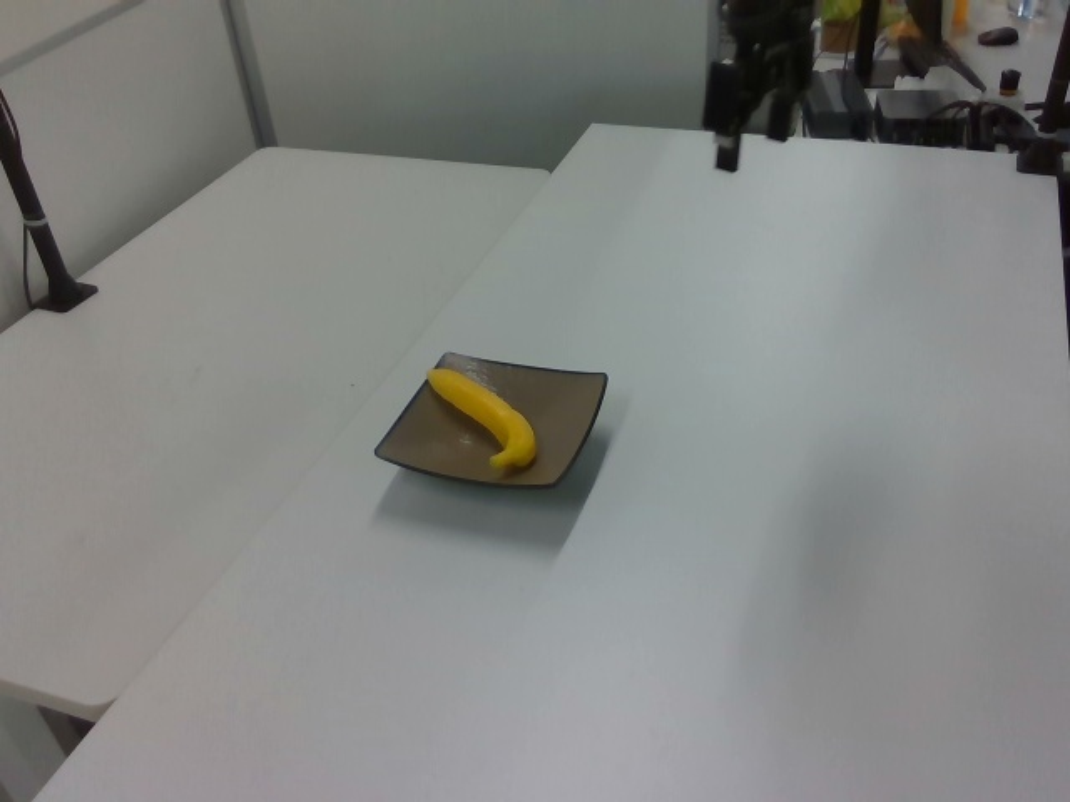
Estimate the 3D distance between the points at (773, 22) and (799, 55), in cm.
10.5
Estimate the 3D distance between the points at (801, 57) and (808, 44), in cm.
1.5
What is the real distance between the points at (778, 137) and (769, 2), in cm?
16.6
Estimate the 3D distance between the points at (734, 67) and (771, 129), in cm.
14.3
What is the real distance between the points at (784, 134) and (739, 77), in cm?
13.4
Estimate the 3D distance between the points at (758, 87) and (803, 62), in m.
0.089
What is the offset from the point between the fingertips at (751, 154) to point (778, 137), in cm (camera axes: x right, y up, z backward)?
3.1, 2.2, -2.2
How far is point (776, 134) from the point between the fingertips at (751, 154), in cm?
4.4
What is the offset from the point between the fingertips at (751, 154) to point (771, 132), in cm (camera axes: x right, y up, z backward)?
2.5, 2.7, -2.4
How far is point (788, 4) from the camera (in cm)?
85.7
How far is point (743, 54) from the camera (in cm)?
89.1
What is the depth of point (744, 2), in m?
0.869
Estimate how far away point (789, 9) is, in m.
0.860
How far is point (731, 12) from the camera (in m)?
0.888
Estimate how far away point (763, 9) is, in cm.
86.1
